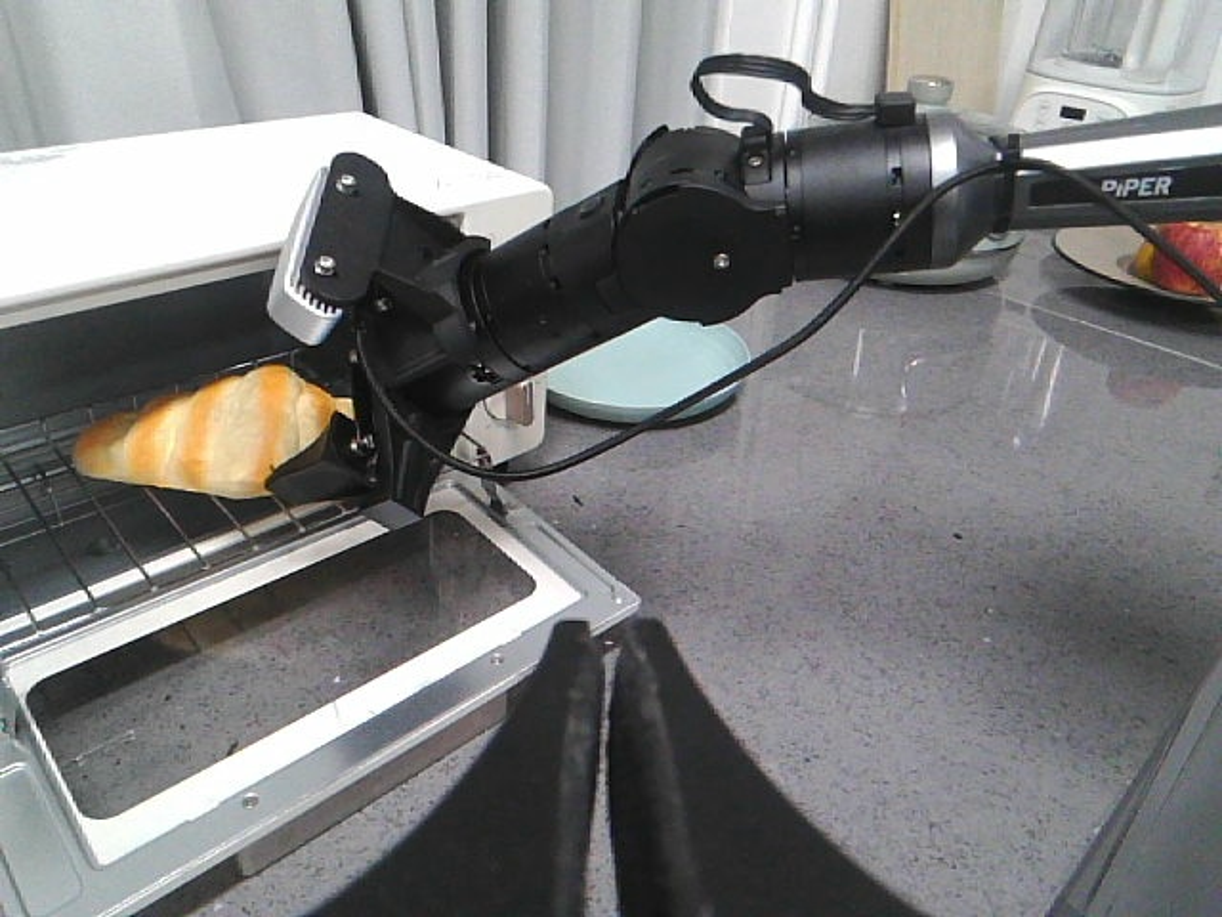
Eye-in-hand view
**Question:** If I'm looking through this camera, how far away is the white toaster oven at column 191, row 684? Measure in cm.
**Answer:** 45.5

